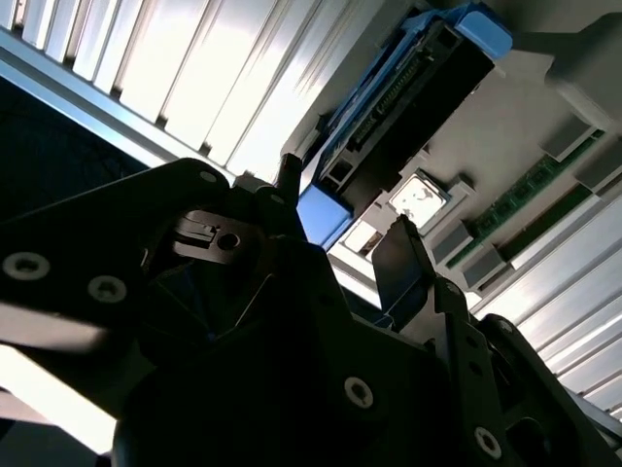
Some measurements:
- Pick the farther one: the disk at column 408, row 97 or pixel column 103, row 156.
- Pixel column 103, row 156
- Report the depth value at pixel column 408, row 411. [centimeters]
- 7.3 centimeters
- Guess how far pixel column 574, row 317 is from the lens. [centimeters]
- 34.8 centimeters
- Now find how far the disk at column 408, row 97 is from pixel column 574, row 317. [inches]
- 12.9 inches
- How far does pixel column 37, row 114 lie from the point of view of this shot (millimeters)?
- 1175 millimeters
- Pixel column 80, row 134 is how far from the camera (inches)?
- 47.0 inches
